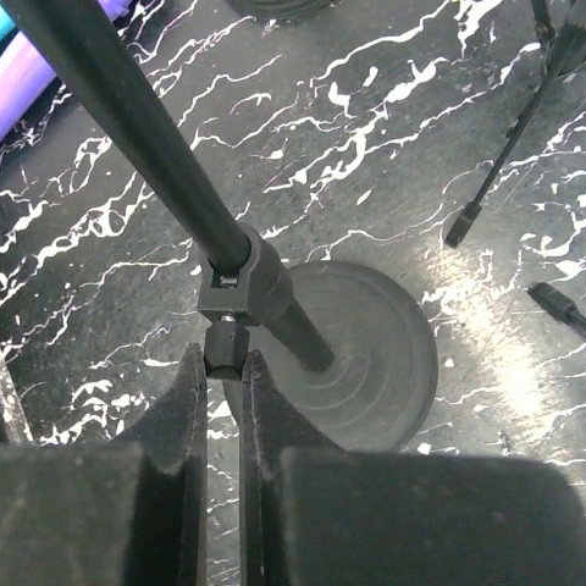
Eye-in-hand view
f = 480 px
Question: Does the right side of the frame lie nearer to the thin black pole at x=70, y=31 than the left side does?
Answer: No.

Question: To look directly at the thin black pole at x=70, y=31, should a person facing the camera head-on turn left or right?
Answer: Right.

